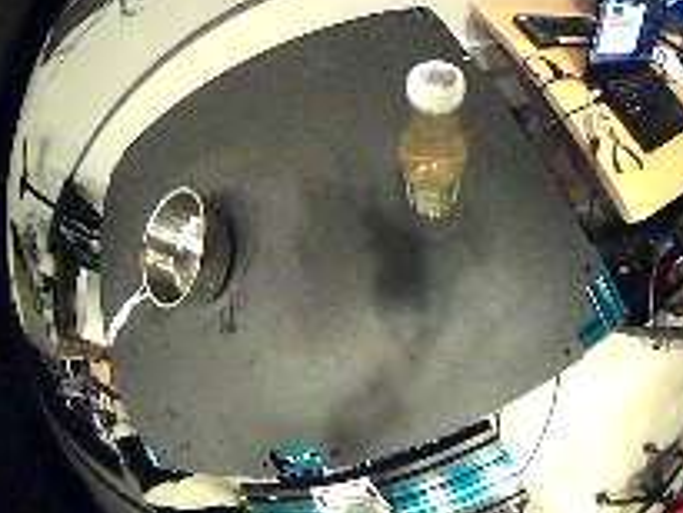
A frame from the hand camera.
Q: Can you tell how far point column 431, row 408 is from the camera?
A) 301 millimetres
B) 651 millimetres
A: A
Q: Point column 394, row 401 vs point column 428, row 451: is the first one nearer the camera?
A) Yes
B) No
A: A
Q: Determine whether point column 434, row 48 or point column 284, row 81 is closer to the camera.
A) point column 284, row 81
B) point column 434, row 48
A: B
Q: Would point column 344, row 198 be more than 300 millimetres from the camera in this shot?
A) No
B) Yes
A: B
